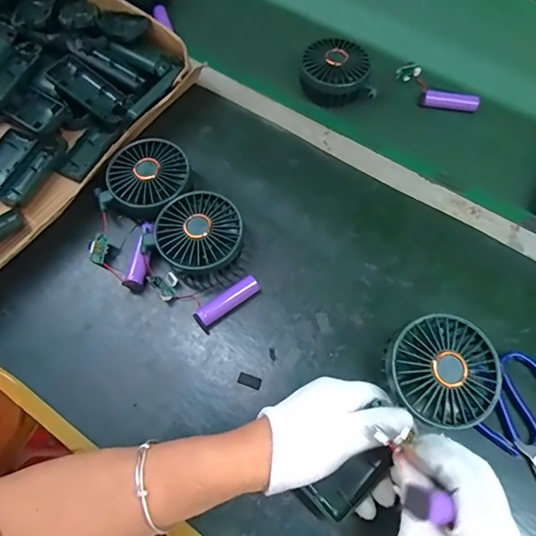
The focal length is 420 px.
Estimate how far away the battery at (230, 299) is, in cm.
41.9
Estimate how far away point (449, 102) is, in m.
0.526
